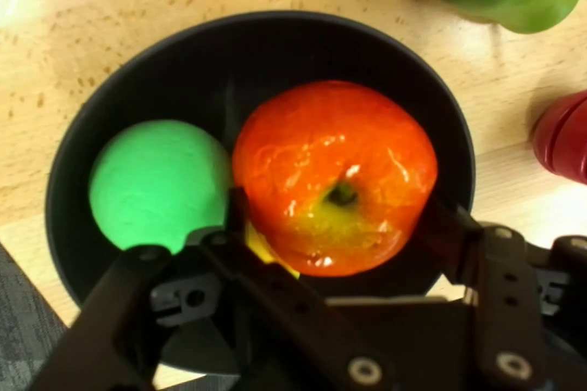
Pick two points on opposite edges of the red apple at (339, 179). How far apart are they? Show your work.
Physical size ≈ 7.4 cm
Edges: (294, 88), (381, 263)
Size in the image = √((381 - 294)² + (263 - 88)²) = 195 px
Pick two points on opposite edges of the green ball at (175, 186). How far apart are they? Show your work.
Physical size ≈ 5.2 cm
Edges: (89, 181), (227, 190)
Size in the image = √((227 - 89)² + (190 - 181)²) = 138 px
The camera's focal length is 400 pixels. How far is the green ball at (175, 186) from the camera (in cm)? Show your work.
Distance from the camera = focal length · physical size / size in the image = 400 · 5.2 / 138 = 15.1 cm
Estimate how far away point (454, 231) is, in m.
0.140
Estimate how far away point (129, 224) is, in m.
0.147
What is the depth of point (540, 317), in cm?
8.1
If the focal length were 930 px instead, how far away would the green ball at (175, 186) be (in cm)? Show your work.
Distance from the camera = focal length · physical size / size in the image = 930 · 5.2 / 138 = 35.0 cm
